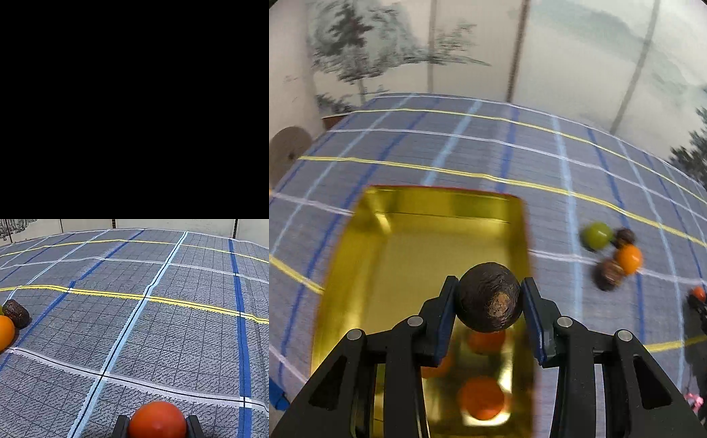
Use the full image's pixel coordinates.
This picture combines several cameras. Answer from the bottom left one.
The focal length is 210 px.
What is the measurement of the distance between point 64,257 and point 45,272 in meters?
0.06

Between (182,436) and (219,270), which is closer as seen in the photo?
(182,436)

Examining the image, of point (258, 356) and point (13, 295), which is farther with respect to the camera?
point (13, 295)

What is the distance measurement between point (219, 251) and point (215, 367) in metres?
0.29

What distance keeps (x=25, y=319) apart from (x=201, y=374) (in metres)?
0.19

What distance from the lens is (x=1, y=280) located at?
35.3 cm

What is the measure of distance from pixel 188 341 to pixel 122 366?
2.35 inches

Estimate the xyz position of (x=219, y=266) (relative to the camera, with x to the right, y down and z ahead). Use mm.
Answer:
(127, -101, 297)

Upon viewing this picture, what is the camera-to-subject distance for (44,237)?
587 millimetres

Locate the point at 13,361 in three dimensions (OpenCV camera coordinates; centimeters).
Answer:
(-11.5, 2.5, 17.4)

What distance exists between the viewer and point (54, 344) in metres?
0.18

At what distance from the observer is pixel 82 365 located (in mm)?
162

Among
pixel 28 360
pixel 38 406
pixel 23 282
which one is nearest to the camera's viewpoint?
pixel 38 406

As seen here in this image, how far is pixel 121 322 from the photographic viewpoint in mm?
200

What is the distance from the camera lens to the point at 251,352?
6.19 inches

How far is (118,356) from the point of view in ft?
0.54

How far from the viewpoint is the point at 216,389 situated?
0.13m

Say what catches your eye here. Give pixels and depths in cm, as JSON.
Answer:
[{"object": "blue checked tablecloth", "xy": [191, 328], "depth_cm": 18.6}, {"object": "red tomato", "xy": [157, 428], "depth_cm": 9.1}]
